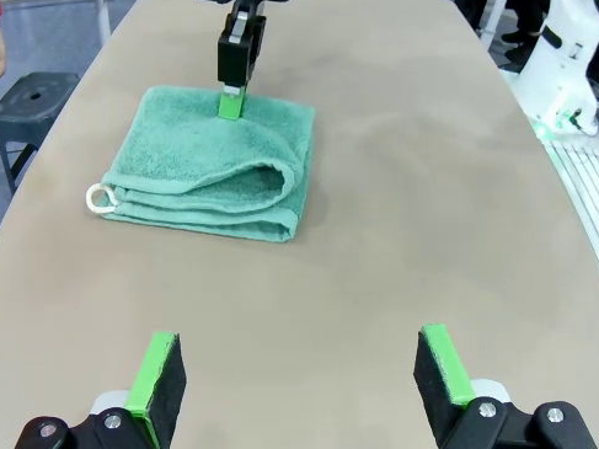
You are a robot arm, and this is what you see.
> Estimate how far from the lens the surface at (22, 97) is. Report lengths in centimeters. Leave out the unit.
117.2
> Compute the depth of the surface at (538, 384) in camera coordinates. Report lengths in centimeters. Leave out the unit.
31.3
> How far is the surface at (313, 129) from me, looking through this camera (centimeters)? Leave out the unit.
47.7
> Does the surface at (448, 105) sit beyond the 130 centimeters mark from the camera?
nope
